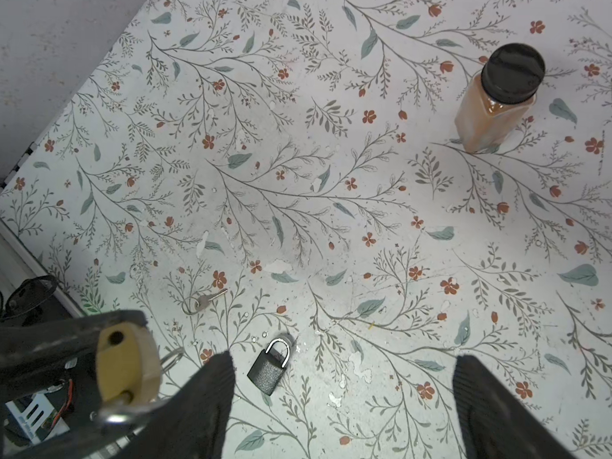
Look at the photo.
If the camera's view of one object were obstructed by the other after lining them up, which would be doing the obstructing, the spice jar or the loose key near 203,301?
The spice jar.

If this image were projected onto a thin translucent screen, which side of the spice jar would the loose key near 203,301 seem to be on, right or left, to someone standing behind the screen?
Right.

Which way should the loose key near 203,301 slide to get closer to the centre of the photo, left or right?
Right.

Pulled directly away from the camera, would the loose key near 203,301 lead the way ahead of the spice jar?
Yes.

If a robot sorting these two by position mixed up its rule and ordered them right-to-left instead of left-to-right, which comes first, the black padlock or the spice jar?
The spice jar.

Does a band rising from the image's bottom edge touch the black padlock before it touches the spice jar?
Yes.

